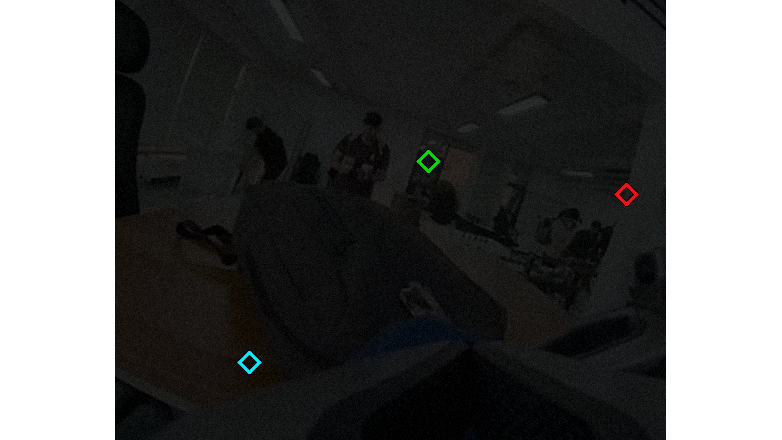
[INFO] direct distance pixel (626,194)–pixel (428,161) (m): 3.44
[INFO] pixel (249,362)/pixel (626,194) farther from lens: pixel (626,194)
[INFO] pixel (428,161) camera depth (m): 4.98
